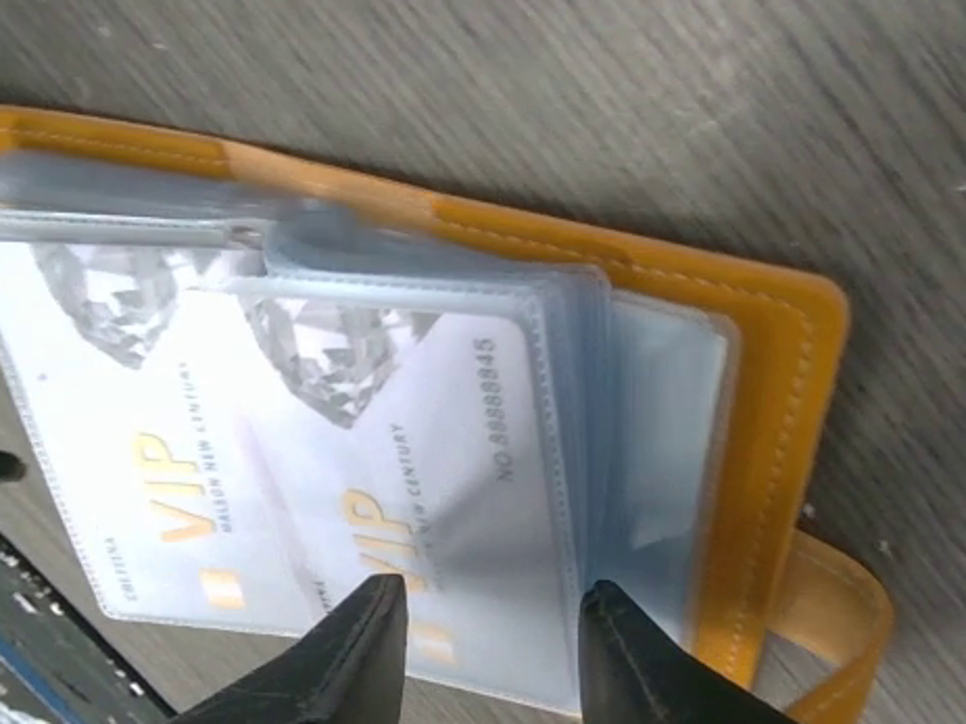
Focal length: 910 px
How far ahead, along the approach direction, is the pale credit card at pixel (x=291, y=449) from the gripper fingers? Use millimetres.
17 millimetres
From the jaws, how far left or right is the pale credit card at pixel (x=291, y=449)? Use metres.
left 0.032 metres
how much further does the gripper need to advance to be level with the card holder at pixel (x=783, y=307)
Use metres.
0.010 metres
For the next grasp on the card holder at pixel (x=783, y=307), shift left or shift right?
right
